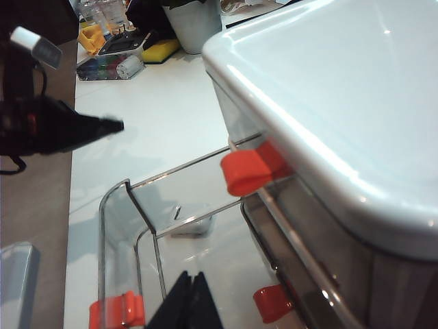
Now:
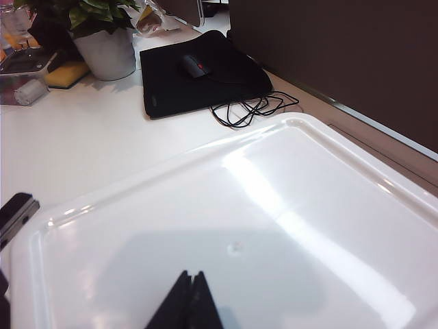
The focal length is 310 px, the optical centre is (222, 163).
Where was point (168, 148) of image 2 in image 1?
hidden
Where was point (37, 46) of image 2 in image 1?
[133, 28]
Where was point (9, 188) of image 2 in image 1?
[118, 142]
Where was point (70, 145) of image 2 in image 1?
[168, 107]
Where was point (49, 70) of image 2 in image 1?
[144, 48]
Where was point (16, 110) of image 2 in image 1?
[118, 84]
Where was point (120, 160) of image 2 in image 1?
[215, 116]
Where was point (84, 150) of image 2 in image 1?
[181, 110]
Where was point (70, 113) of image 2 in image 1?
[165, 82]
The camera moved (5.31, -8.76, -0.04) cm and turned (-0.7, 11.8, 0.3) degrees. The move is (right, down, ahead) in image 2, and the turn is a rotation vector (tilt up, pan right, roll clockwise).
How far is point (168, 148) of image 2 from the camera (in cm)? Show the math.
Same point in image 1: hidden, so can't triangulate
Depth by eye ≈ 56.4 cm
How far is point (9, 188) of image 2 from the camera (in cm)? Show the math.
Same point in image 1: (118, 142)
Lens distortion: small
With the camera's turn undone = (118, 142) rotated by (0.7, -11.8, -0.3) degrees = (40, 137)
Disparity in y = 137 − 188 = -51 px
Pixels from centre = 137 − 163 = -26 px
Depth = (focal length × move down − pixels from centre × move ahead) / disparity = (310 × (-8.76) − (-26) × (-0.04)) / (-51) = (-2715.6 − 1.04) / (-51) = -2716.64 / (-51) = 53.3 cm
